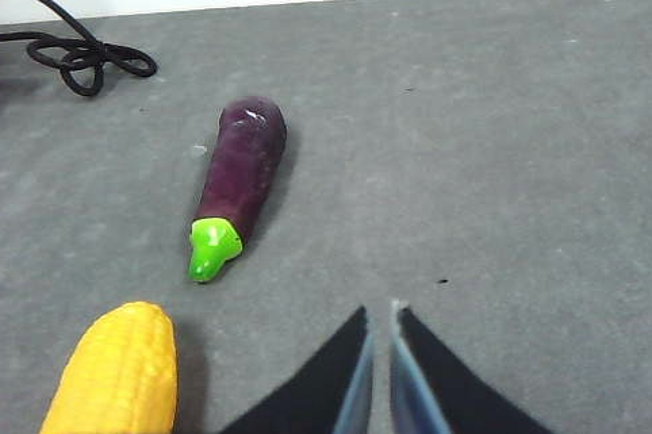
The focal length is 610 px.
Q: Which way across the photo must the corn be dragged so that it reaches the eggplant? Answer right or left.
A: right
Q: Estimate the width of the eggplant: is it below 7 centimeters? Return a boolean.
A: true
Q: Relative to the camera, is the corn closer or farther than the eggplant?
A: closer
Q: On the screen, to get to the eggplant, which vertical direction does the corn need to take?
A: up
